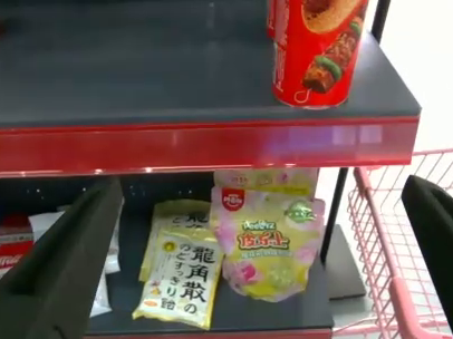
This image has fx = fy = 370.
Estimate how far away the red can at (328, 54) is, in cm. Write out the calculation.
Real span: about 6.1 cm
Edge pixels: (275, 54), (357, 54)
Span in the image = 357 - 275 = 82 px
Distance = focal length * real span / span in the image = 370 * 6.1 / 82 = 27.5 cm
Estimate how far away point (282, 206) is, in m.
0.542
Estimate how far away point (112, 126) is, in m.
0.296
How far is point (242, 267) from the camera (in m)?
0.597
